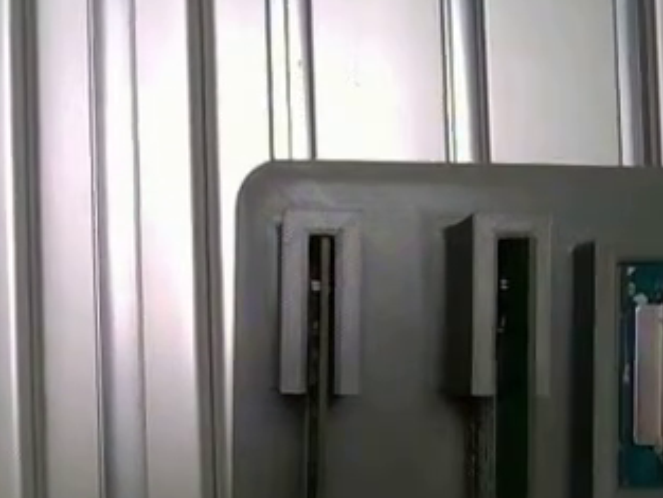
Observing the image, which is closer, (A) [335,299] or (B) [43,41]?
(A) [335,299]

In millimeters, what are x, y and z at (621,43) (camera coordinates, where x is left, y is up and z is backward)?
(-67, 47, -205)

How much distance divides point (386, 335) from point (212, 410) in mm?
42

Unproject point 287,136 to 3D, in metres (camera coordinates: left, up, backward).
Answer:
(0.010, 0.025, -0.193)

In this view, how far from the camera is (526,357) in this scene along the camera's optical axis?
0.16 metres

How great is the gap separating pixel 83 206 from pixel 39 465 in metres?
0.06

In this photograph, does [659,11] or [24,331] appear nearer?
[24,331]

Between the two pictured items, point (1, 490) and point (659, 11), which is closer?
point (1, 490)

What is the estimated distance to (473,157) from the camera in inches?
7.71

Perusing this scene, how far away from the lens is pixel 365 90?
7.69 inches

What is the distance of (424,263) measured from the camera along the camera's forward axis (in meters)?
0.18

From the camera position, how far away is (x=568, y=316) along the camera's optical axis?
0.18 meters

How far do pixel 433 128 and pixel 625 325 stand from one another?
0.06 m

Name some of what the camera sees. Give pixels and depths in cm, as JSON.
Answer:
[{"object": "slim green ram stick", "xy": [314, 454], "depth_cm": 16.8}]

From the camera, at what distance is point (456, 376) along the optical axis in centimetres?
17.2

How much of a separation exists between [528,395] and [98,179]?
0.10 metres

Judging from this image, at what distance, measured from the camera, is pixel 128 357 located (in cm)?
18.4

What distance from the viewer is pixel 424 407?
179 millimetres
